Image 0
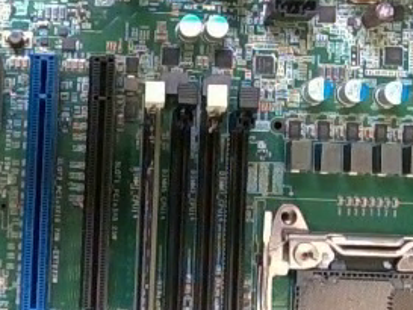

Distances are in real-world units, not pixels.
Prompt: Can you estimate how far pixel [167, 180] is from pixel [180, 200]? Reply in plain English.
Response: Somewhere around 0.8 cm.

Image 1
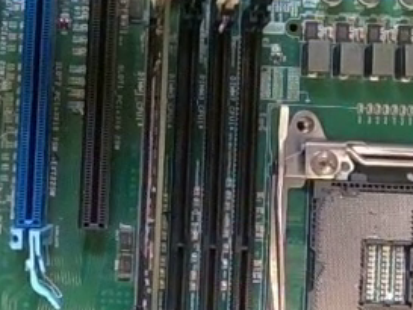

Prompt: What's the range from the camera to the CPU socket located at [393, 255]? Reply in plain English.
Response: Somewhere near 20.4 cm.

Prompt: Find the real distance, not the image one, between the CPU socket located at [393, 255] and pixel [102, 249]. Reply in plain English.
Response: About 9.5 cm apart.

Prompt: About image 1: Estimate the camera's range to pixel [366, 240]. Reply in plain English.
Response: Looks like 20.2 cm.

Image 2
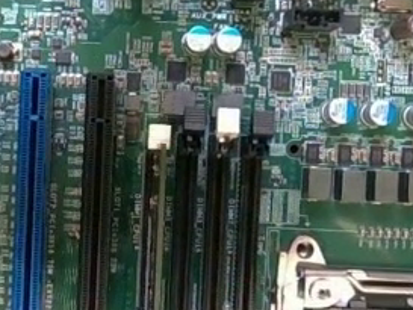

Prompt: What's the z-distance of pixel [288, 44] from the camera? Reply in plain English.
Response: Somewhere near 19.8 cm.

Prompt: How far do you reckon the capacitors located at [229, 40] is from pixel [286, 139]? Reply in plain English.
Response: Roughly 3.7 cm in a straight line.

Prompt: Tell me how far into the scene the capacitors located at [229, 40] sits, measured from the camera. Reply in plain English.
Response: The capacitors located at [229, 40] sit about 18.6 cm away.

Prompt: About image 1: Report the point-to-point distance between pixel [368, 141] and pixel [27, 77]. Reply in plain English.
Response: Around 11.2 cm, point to point.

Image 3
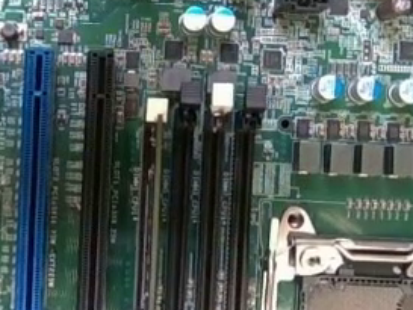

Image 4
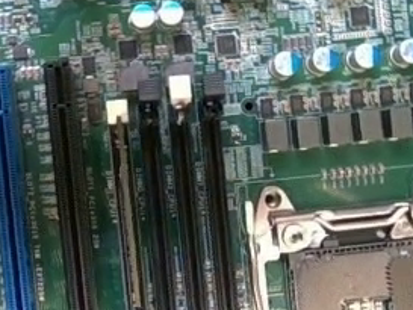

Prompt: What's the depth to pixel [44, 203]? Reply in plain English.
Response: It's 19.7 cm away.

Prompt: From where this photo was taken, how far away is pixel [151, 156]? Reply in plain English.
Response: Around 19.8 cm.

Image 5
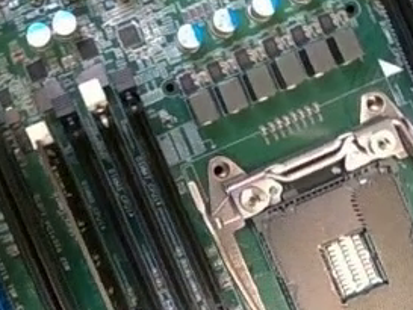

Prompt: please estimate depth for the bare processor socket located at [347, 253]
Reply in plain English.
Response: Estimated at 21.0 cm.

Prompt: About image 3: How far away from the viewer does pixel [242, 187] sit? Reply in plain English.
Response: Around 20.1 cm.

